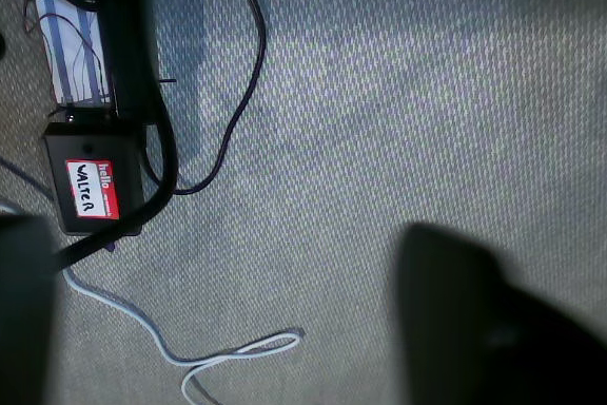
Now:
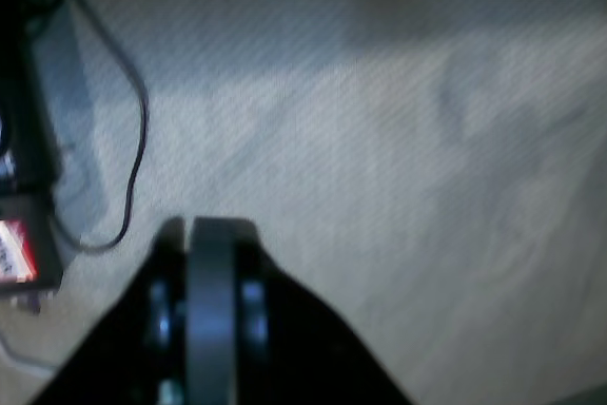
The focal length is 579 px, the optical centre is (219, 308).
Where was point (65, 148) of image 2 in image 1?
[166, 81]
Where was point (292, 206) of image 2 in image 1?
[399, 177]
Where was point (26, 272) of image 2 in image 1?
[108, 213]
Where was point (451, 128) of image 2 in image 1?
[601, 119]
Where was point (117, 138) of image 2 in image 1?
[225, 77]
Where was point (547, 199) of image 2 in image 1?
out of view
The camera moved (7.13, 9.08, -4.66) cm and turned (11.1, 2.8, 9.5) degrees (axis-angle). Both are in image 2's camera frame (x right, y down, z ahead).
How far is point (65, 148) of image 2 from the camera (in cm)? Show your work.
Match in image 1: (166, 81)
Lens distortion: small
With the camera's turn undone = (166, 81) rotated by (-11.1, -2.8, -9.5) degrees = (115, 214)
Parallax in y = 214 - 148 = 66 px
Pixels from centre = 214 - 308 = -94 px
Depth = (focal length * move down - pixels from centre * move ahead) / parallax = (579 * 9.08 - (-94) * (-4.66)) / 66 = (5257.32 - 438.04) / 66 = 4819.28 / 66 = 73.0 cm
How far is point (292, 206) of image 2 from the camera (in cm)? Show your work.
Match in image 1: (399, 177)
Lens distortion: small
With the camera's turn undone = (399, 177) rotated by (-11.1, -2.8, -9.5) degrees = (350, 268)
Parallax in y = 268 - 206 = 62 px
Pixels from centre = 268 - 308 = -40 px
Depth = (focal length * move down - pixels from centre * move ahead) / parallax = (579 * 9.08 - (-40) * (-4.66)) / 62 = (5257.32 - 186.4) / 62 = 5070.92 / 62 = 81.8 cm
